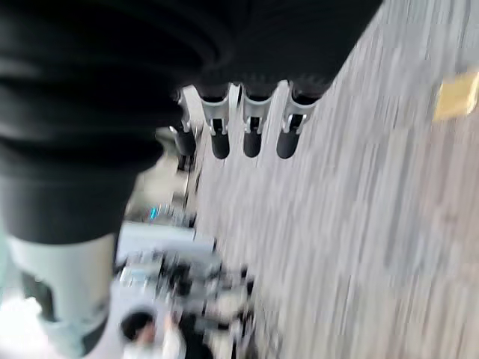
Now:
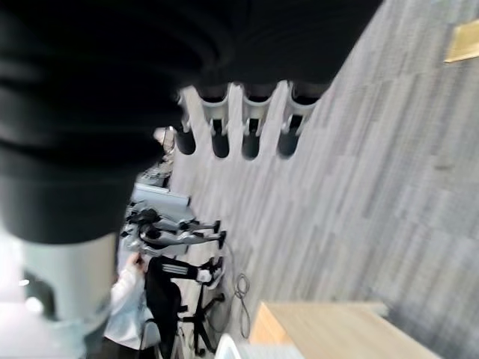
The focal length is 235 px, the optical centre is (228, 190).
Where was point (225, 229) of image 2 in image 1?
[252, 276]
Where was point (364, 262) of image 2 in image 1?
[392, 315]
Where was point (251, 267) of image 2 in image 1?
[282, 318]
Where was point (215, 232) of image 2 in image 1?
[243, 277]
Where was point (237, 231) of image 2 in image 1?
[264, 277]
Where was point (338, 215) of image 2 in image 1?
[360, 263]
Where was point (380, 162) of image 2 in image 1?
[391, 211]
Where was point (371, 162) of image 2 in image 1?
[383, 211]
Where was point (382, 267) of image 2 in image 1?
[410, 320]
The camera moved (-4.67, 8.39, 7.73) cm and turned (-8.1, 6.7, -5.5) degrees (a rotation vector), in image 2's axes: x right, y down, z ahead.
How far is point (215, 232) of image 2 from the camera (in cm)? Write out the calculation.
Same point in image 1: (243, 277)
Lens distortion: small
Without the rotation = (243, 277) rotated by (8.1, -6.7, 5.5) degrees = (209, 241)
Parallax in y = 241 - 232 = 9 px, too small to triangulate
Estimated depth ≈ 171.9 cm
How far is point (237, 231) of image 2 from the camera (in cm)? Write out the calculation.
Same point in image 1: (264, 277)
Lens distortion: small
Without the rotation = (264, 277) rotated by (8.1, -6.7, 5.5) degrees = (229, 242)
Parallax in y = 242 - 231 = 11 px
Pixels from centre = 242 - 190 = 52 px
Depth = (focal length · move down - pixels from centre · move ahead) / parallax = (235 · 8.39 - 52 · 7.73) / 11 = (1971.65 - 401.96) / 11 = 1569.69 / 11 = 142.7 cm
